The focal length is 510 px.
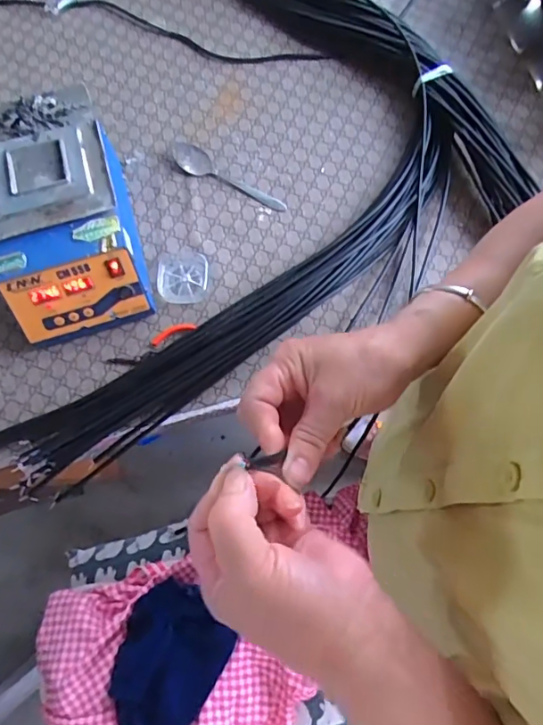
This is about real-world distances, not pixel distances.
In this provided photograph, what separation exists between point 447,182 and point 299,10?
26.7 centimetres

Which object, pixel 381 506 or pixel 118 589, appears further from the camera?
pixel 118 589

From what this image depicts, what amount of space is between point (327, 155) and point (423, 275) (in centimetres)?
18.8

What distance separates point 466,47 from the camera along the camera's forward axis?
1.962ft

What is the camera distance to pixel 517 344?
0.770 feet

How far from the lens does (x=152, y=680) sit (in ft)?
1.701

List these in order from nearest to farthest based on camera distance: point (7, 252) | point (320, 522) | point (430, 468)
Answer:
point (430, 468) < point (7, 252) < point (320, 522)

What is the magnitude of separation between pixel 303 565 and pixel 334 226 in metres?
0.442

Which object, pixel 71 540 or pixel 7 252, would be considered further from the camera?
pixel 71 540

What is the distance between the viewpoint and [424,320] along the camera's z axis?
0.314m

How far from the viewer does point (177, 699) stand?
0.524 m

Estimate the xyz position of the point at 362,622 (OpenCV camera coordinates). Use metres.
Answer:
(0.040, 0.114, 0.235)

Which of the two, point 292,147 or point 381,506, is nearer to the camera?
point 381,506

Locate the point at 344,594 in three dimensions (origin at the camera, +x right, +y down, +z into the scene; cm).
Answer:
(3.3, 10.3, 23.9)

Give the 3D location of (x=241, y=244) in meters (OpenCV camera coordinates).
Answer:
(-0.035, -0.139, 0.595)

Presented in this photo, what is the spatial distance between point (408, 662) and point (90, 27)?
71.2cm

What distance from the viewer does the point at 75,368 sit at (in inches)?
22.45

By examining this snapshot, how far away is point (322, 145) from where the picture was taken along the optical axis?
2.000 ft

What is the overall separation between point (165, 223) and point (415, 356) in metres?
0.397

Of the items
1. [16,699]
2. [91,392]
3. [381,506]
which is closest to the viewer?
[381,506]

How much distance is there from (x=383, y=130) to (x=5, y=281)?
18.07 inches

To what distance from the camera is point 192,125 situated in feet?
2.012

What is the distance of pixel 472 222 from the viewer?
585 mm
